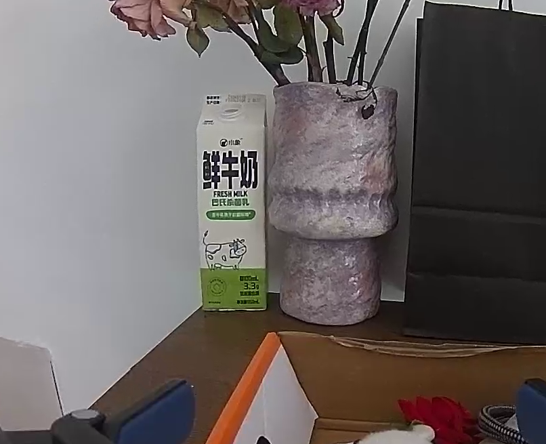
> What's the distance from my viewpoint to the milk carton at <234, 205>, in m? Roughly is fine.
From the viewpoint of this photo, the milk carton at <234, 205> is 0.54 meters away.
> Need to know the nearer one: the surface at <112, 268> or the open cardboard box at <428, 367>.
In this photo, of the surface at <112, 268> and the open cardboard box at <428, 367>, the one closer to the camera is the open cardboard box at <428, 367>.
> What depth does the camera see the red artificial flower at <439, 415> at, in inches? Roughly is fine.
The red artificial flower at <439, 415> is at a depth of 10 inches.
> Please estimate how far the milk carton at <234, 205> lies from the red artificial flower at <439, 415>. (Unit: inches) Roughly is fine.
The straight-line distance between the milk carton at <234, 205> and the red artificial flower at <439, 415> is 13 inches.
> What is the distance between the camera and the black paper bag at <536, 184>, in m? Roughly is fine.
The depth of the black paper bag at <536, 184> is 0.43 meters.
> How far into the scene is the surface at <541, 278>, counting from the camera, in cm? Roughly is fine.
The surface at <541, 278> appears at a camera distance of 44 centimeters.
